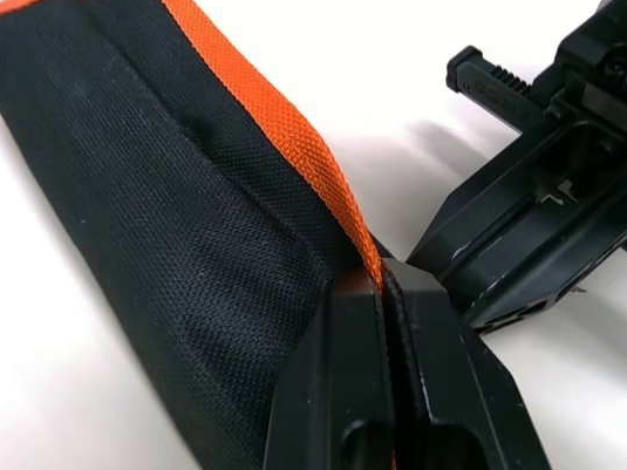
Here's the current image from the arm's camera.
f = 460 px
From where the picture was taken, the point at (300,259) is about 102 millimetres away.
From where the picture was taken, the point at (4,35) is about 142 millimetres away.
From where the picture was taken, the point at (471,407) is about 57 millimetres away.
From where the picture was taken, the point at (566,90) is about 110 millimetres away.
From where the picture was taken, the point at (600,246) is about 93 millimetres away.
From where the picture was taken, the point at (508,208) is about 99 millimetres away.
